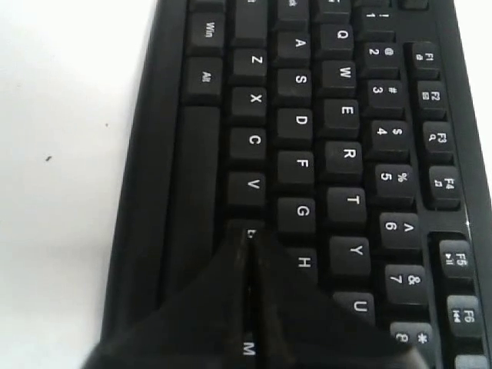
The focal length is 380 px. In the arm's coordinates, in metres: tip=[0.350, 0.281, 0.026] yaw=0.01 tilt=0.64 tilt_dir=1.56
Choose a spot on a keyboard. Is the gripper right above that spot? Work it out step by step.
Keyboard: pixel (300, 124)
Where the gripper would land: (248, 275)
Offset right in the image: about 0.022 m
Offset up in the image: about 0.059 m
Image right, in the arm's axes = (cos(yaw), sin(yaw)) = (cos(0.01), sin(0.01)) = (1.000, 0.010)
Image up, in the arm's axes = (-sin(yaw), cos(yaw)) = (-0.010, 1.000)
Move = offset right * image right + offset up * image up = 0.022 * (1.000, 0.010) + 0.059 * (-0.010, 1.000) = (0.021, 0.059) m
New position = tip + move = (0.350, 0.281) + (0.021, 0.059) = (0.371, 0.340) m
Length of the move = sqrt(0.021^2 + 0.059^2) = 0.063 m
Lined up (within 0.02 m)? 0.063 >= 0.02, so no
